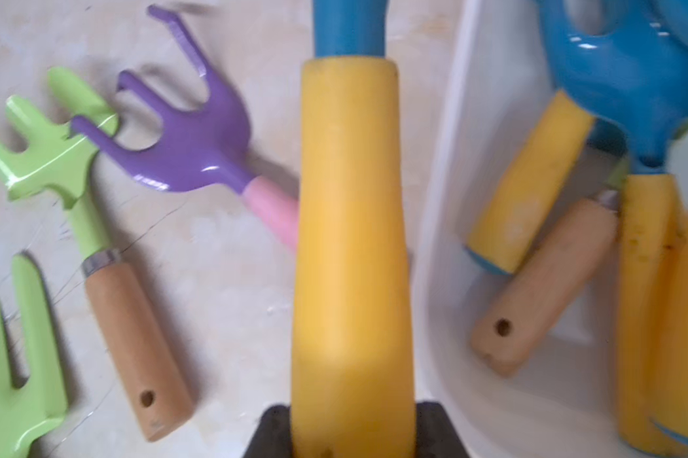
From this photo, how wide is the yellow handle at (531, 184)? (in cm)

2 centimeters

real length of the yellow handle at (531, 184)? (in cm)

7 centimeters

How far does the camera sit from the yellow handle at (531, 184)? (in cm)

18 centimeters

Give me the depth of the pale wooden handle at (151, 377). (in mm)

200 millimeters

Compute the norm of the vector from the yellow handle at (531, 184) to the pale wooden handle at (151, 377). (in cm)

19 centimeters

